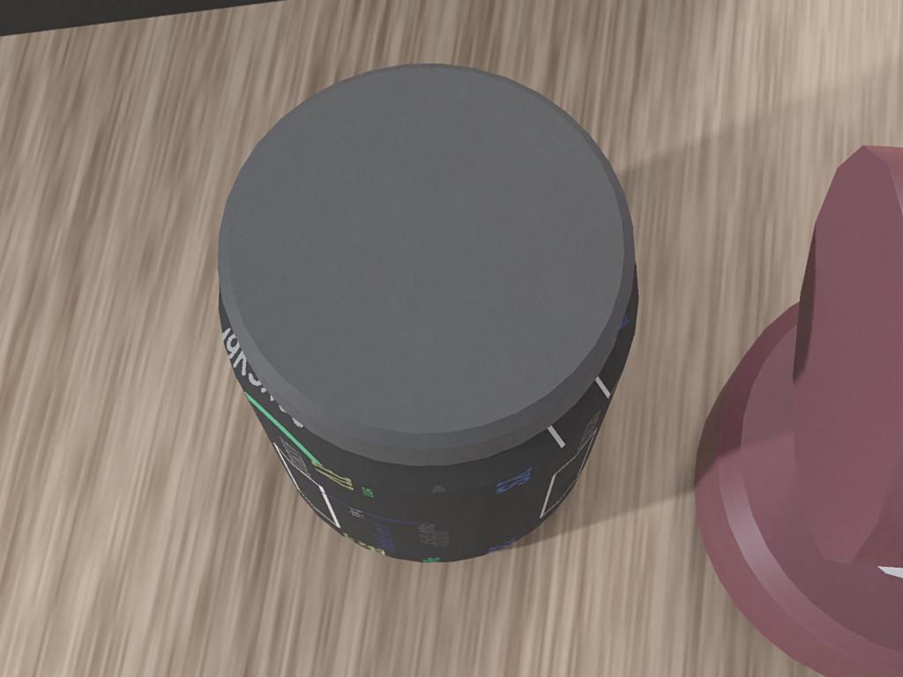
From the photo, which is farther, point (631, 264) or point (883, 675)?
point (883, 675)

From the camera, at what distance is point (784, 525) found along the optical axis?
0.258 meters

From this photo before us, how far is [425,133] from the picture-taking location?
21.7 centimetres

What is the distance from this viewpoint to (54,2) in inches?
12.76

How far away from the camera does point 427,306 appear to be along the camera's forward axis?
0.679ft

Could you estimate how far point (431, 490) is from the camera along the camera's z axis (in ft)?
0.714

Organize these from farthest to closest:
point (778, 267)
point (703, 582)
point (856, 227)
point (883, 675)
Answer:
point (778, 267) → point (703, 582) → point (883, 675) → point (856, 227)

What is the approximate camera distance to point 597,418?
23.0cm

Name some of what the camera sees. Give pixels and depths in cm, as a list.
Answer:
- jar [429,305]: 20.7 cm

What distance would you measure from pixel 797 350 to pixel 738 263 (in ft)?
0.266

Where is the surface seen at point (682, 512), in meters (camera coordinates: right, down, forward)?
(0.051, 0.039, 0.294)

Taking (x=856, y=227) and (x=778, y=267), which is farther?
(x=778, y=267)

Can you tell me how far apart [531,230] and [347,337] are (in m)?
0.034

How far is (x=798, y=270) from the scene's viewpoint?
1.027 feet

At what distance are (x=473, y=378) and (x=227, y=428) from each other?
0.113 meters

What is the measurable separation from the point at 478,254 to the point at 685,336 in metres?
0.111

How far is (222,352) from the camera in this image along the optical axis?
1.007 feet

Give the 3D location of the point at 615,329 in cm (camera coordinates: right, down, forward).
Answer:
(2.6, -0.1, 20.7)
